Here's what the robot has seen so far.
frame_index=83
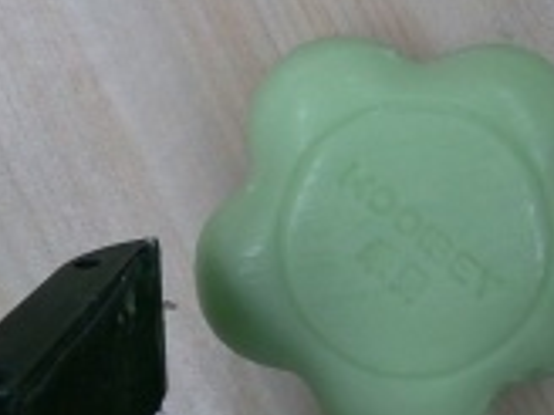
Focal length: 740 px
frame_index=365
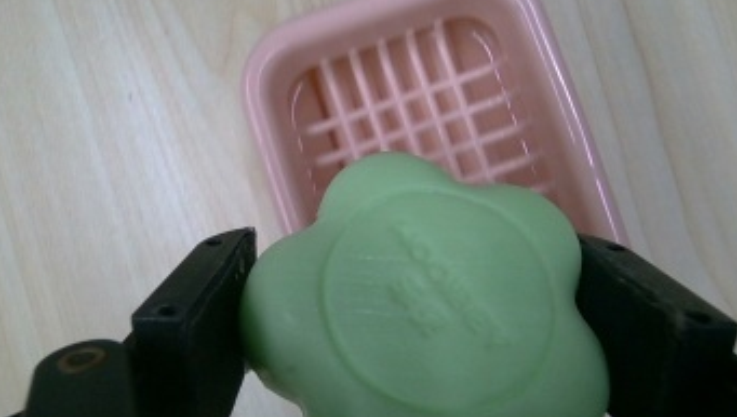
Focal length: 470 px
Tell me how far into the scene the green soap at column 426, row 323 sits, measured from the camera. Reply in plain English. Maybe 66 millimeters.
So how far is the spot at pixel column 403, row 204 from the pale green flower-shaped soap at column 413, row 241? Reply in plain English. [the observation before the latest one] 5 millimeters
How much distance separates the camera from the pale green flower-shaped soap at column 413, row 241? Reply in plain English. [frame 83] Roughly 101 millimeters from the viewpoint.
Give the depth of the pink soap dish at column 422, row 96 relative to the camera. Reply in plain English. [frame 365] It's about 147 millimeters away.
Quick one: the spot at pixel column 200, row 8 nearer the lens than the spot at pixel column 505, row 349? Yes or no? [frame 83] no
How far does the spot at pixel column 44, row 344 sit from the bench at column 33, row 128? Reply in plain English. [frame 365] Around 76 millimeters.
